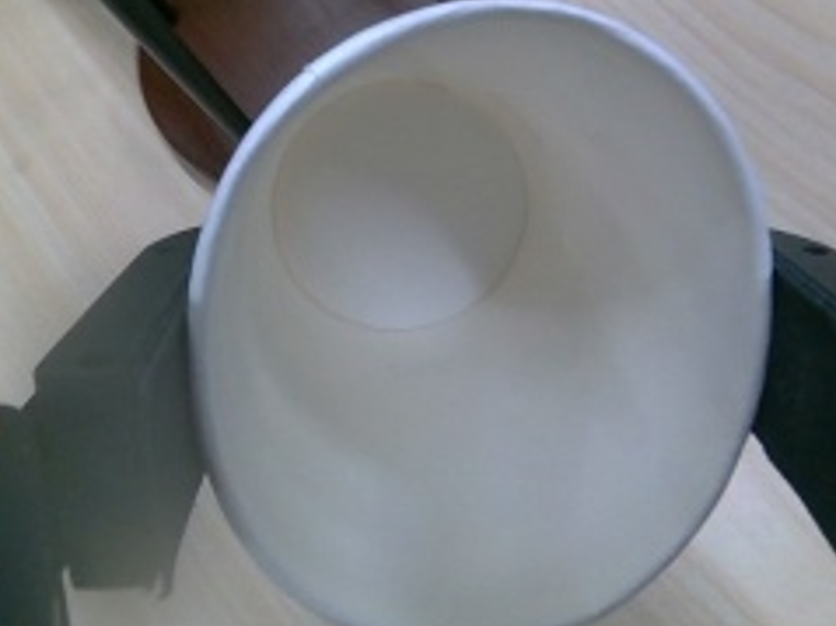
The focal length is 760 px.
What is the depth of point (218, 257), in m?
0.077
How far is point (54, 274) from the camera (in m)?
0.228
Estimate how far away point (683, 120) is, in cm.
8.5
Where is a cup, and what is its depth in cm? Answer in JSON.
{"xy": [477, 316], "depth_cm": 15.1}
